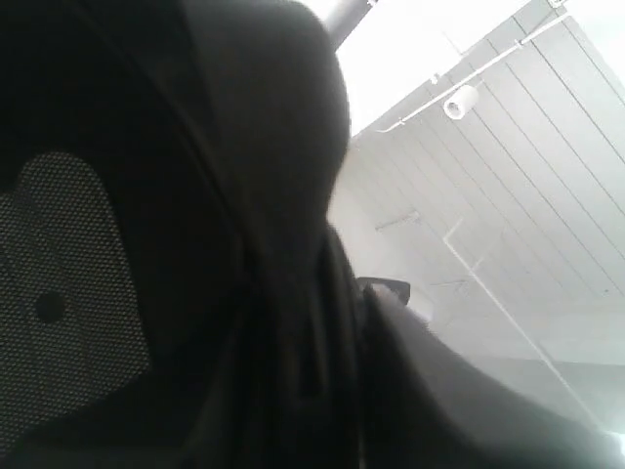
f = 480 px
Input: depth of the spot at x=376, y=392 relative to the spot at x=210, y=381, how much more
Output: About 2.3 cm
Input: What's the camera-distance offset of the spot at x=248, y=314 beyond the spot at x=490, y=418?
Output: About 3.7 cm
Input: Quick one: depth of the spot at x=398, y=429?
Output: About 7.6 cm
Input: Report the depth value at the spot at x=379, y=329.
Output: About 9.4 cm
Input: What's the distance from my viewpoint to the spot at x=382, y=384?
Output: About 8.9 cm
